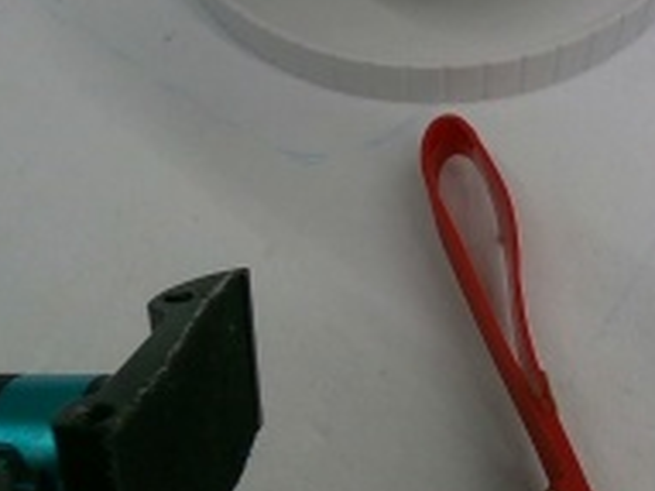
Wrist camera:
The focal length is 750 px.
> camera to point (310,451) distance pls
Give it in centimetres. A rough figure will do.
I'd estimate 17 centimetres.
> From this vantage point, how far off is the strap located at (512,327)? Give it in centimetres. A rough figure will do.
The strap located at (512,327) sits about 17 centimetres away.
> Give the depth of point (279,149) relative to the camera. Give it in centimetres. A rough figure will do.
Around 20 centimetres.
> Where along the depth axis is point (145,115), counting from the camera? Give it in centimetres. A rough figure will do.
21 centimetres or so.
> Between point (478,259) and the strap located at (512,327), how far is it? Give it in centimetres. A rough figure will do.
About 2 centimetres apart.
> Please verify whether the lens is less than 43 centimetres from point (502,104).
yep
